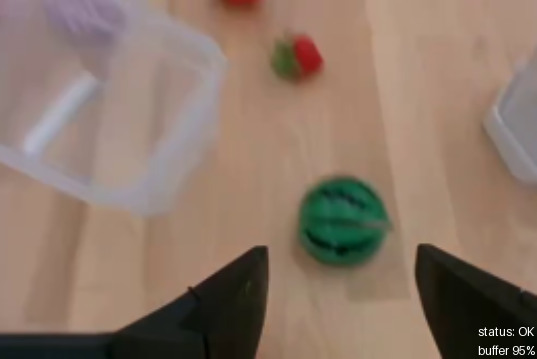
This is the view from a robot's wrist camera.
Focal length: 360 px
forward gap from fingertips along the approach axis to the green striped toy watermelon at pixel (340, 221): 3.9 inches
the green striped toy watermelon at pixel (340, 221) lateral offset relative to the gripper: Right 0.4 inches
